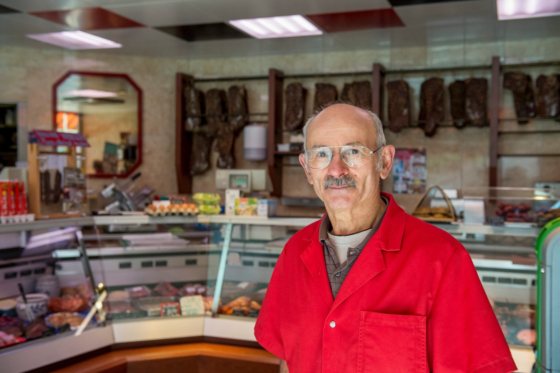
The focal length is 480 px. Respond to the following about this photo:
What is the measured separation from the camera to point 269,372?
113 inches

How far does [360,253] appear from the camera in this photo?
4.29 feet

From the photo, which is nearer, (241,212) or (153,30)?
(241,212)

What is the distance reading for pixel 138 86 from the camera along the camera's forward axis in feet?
21.1

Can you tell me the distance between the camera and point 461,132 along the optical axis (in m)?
5.56

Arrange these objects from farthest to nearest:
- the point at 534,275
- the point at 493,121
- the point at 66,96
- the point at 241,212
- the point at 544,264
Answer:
the point at 66,96 → the point at 493,121 → the point at 241,212 → the point at 534,275 → the point at 544,264

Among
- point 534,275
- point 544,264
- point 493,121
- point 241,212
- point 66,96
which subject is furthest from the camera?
point 66,96

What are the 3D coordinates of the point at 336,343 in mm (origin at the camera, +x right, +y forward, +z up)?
(145, 1237, -405)

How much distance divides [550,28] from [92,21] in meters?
4.67

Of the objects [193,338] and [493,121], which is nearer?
[193,338]

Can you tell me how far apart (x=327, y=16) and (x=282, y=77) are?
1.59m

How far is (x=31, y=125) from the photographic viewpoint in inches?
230

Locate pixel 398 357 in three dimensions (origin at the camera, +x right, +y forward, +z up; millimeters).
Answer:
(294, 1186, -424)

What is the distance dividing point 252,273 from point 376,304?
203 cm

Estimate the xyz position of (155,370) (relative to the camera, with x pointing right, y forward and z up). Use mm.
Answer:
(-765, 2949, -1136)

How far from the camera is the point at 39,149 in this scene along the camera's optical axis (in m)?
3.21

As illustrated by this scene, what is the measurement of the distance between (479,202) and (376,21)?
7.42 ft

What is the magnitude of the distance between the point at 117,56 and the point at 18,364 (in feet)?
15.5

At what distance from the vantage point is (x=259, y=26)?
510cm

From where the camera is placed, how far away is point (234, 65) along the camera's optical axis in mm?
6539

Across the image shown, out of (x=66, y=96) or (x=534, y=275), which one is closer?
(x=534, y=275)

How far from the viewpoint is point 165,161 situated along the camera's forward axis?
663cm

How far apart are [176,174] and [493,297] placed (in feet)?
15.8
